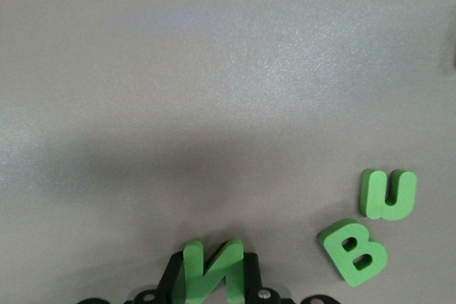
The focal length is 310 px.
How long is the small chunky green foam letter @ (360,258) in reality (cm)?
3.3 centimeters

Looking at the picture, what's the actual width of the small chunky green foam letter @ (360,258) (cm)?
2.2 centimeters

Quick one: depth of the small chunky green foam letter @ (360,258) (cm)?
15.6 centimeters

